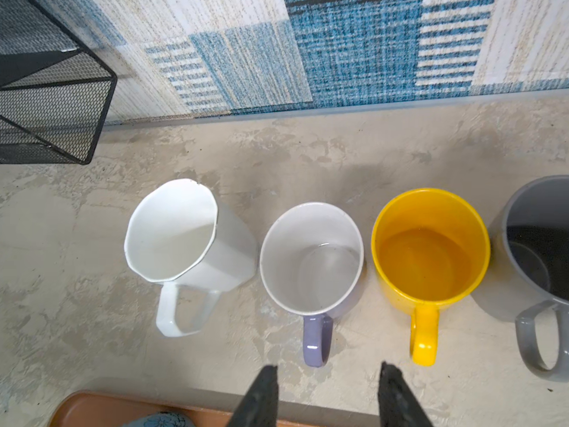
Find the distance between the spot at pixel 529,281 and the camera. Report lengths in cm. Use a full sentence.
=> Seen from the camera, the spot at pixel 529,281 lies at a depth of 15.1 cm.
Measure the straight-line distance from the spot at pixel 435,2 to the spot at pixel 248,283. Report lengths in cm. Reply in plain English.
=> Straight-line distance, the spot at pixel 435,2 to the spot at pixel 248,283: 33.9 cm.
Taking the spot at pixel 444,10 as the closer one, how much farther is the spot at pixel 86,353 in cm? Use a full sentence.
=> From the camera, the spot at pixel 86,353 is more distant than the spot at pixel 444,10 by 9.3 cm.
